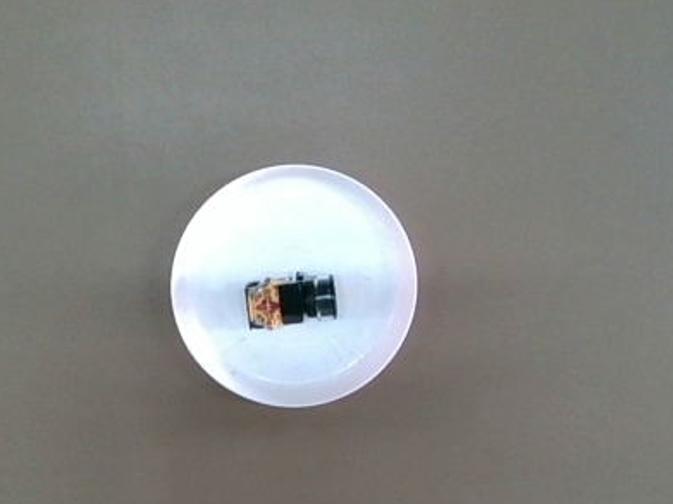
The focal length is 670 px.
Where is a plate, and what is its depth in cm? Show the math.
Position in the image: (288, 219)
Opposite edges: (171, 286), (415, 286)
Span in pixels = 415 - 171 = 244 px
Physical span: about 18.5 cm
Depth = focal length * physical span / span in pixels = 670 * 18.5 / 244 = 50.8 cm
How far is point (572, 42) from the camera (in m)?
0.480
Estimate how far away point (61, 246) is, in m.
0.509
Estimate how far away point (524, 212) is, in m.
0.508
